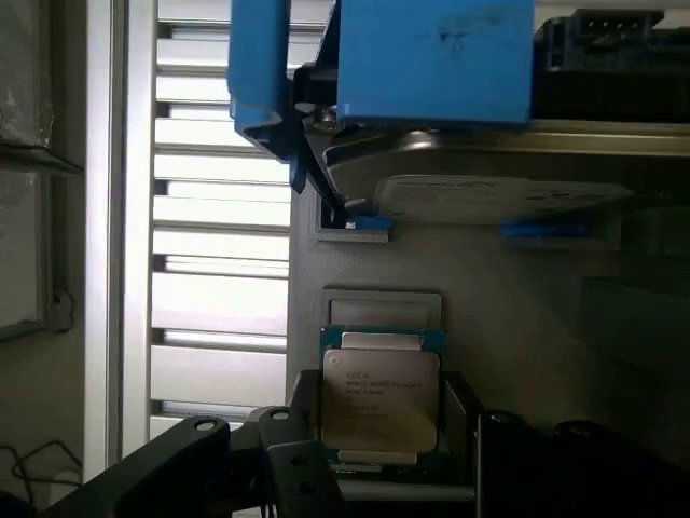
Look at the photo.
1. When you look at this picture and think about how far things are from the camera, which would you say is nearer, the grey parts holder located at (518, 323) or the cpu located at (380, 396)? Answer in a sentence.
Between the grey parts holder located at (518, 323) and the cpu located at (380, 396), the lens is nearest to the cpu.
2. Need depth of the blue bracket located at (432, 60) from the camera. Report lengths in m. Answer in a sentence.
The distance between the lens and the blue bracket located at (432, 60) is 0.056 metres.
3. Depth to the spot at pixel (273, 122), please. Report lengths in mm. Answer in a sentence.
From the lens, the spot at pixel (273, 122) is about 58 millimetres away.
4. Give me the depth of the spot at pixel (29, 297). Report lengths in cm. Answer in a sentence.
From the viewpoint of this photo, the spot at pixel (29, 297) is 99.1 centimetres away.
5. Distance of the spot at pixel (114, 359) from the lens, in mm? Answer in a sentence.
From the viewpoint of this photo, the spot at pixel (114, 359) is 231 millimetres away.
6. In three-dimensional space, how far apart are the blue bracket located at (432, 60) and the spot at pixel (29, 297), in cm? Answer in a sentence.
The distance of the blue bracket located at (432, 60) from the spot at pixel (29, 297) is about 120.6 centimetres.
